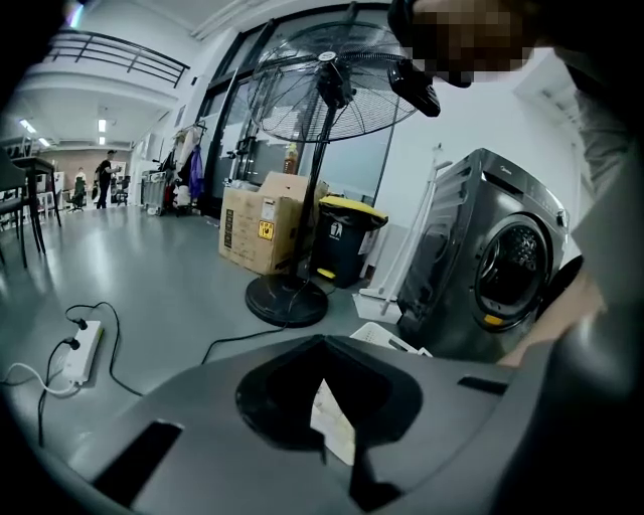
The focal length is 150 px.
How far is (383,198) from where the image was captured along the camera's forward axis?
1065 millimetres

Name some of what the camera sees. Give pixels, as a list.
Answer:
- black pedestal fan [322, 102]

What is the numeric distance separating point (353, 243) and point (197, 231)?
63.43 inches

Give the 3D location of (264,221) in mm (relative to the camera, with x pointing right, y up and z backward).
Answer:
(-312, 212, -793)

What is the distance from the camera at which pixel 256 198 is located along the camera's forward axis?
2.531 feet

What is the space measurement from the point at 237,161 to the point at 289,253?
71.17 inches

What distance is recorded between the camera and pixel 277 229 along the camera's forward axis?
803mm

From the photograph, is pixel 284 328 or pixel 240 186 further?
pixel 240 186

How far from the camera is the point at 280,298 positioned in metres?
0.656

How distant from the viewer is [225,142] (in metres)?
1.803

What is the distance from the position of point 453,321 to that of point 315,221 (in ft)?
3.531

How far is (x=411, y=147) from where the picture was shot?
904 millimetres

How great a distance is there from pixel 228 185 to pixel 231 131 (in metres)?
1.670

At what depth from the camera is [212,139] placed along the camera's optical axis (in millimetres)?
1798

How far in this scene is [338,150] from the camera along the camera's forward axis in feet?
4.583

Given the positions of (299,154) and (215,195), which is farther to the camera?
(215,195)

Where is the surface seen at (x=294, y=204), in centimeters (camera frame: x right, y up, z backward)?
(-15.7, 32.8, -85.5)

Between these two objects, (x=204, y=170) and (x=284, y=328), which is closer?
(x=284, y=328)
